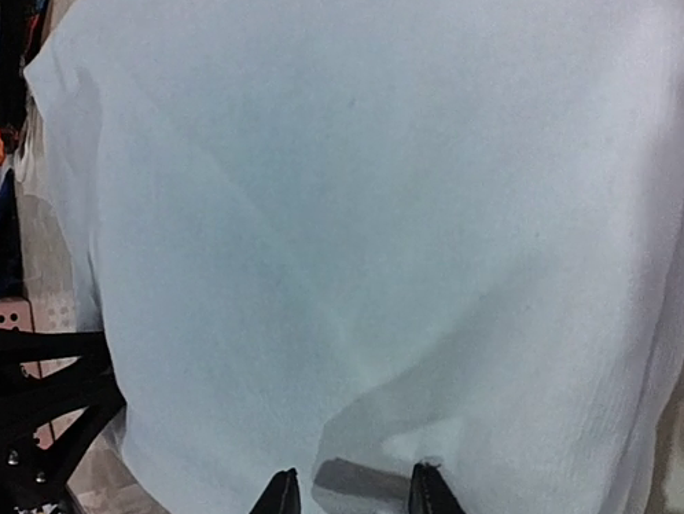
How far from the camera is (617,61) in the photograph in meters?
0.069

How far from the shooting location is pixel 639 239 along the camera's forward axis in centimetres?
7.1

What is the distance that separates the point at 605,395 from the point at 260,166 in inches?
4.05

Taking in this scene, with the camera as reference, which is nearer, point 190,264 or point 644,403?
point 644,403

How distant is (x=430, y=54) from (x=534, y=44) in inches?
0.94

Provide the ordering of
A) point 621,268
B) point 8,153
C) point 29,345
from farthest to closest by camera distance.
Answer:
point 8,153 → point 29,345 → point 621,268

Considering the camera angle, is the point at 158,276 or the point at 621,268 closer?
the point at 621,268

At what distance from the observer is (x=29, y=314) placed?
1.447 ft

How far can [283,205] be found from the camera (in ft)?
0.409

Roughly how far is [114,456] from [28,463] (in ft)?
0.435

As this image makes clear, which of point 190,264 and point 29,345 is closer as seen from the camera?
point 190,264

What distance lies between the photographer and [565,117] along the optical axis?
7.7 centimetres

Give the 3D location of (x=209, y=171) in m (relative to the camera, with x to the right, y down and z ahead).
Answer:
(-0.041, -0.027, 0.141)

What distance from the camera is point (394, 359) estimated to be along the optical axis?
10.7 cm

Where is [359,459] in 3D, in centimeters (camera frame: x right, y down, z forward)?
(0.4, 5.2, 11.4)

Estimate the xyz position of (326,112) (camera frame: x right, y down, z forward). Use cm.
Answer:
(-0.4, -3.6, 11.4)

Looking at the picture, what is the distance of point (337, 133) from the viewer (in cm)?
11.2

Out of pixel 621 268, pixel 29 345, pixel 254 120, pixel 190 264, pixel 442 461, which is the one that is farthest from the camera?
pixel 29 345

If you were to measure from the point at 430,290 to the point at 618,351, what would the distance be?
4.2 cm

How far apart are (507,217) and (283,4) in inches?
3.38

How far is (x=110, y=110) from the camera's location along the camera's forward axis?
0.168 metres

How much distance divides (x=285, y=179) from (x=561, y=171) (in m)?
0.071

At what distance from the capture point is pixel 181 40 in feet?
0.470
